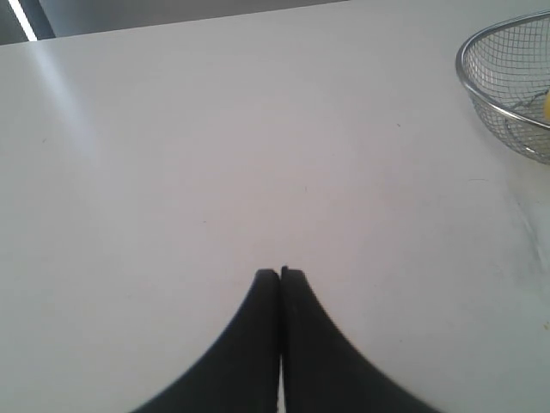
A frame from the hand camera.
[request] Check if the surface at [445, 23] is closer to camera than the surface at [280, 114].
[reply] No
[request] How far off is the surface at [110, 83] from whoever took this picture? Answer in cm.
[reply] 51
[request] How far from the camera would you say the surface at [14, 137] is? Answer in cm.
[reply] 43
